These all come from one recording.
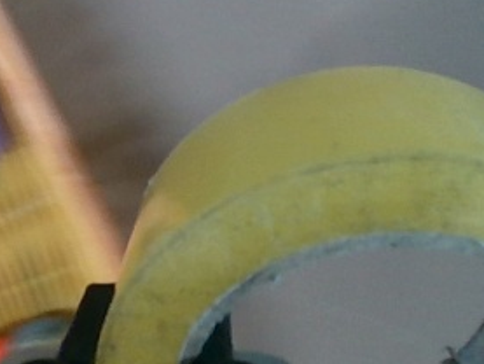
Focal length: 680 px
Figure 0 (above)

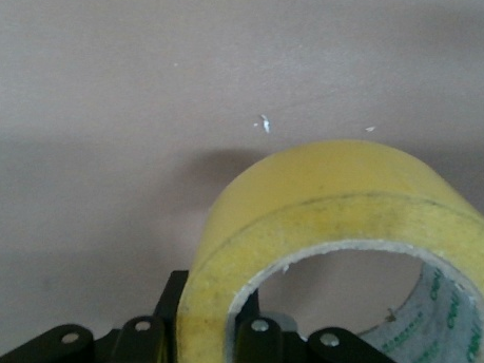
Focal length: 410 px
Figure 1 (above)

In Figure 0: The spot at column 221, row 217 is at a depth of twelve centimetres.
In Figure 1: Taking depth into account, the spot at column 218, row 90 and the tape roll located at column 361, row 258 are twelve centimetres apart.
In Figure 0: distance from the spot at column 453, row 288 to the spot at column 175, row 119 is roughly seventeen centimetres
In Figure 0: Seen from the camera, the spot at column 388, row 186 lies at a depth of eleven centimetres.
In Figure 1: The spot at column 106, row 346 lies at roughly twelve centimetres from the camera.
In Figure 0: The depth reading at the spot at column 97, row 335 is fourteen centimetres.
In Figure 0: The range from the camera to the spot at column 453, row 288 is thirty-seven centimetres.
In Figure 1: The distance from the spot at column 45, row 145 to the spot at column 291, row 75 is thirteen centimetres.
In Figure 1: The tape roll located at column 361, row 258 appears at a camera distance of twenty-three centimetres.
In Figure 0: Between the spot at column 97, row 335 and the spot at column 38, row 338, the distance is twenty-one centimetres.
